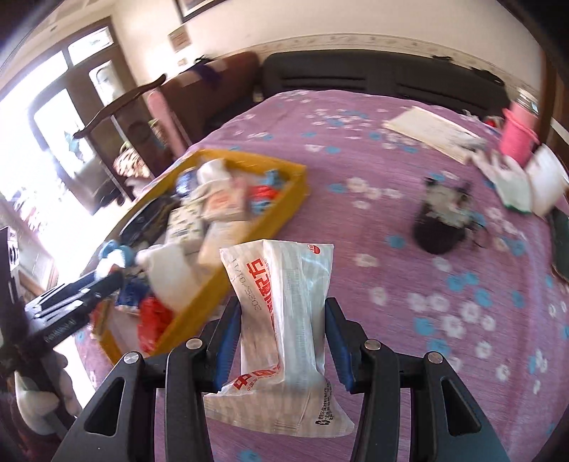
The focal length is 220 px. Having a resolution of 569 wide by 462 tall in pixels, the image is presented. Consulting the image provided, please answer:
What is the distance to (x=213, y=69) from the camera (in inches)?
41.63

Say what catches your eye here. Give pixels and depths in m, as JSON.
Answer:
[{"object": "box", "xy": [281, 217], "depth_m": 0.245}, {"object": "purple flowered cloth", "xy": [445, 284], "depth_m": 0.174}, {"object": "black pouch", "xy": [441, 227], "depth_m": 0.167}]

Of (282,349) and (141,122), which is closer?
(282,349)

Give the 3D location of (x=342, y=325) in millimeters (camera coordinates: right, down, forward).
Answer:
(27, 35, 88)

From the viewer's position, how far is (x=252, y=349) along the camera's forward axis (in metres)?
0.100

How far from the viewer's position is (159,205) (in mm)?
287

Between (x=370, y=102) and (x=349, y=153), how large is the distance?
300 mm

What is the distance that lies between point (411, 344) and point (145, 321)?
0.806ft

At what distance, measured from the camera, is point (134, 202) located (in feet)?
1.225

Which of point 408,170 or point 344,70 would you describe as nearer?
point 408,170

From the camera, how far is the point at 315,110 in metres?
0.470

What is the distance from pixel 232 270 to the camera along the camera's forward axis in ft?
0.364

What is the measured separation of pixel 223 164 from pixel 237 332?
28.2 cm

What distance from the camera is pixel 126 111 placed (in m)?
0.572

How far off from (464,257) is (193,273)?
0.304 m

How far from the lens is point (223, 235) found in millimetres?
240

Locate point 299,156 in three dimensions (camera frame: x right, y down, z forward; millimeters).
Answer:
(30, -143, 331)

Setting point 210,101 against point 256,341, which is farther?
point 210,101
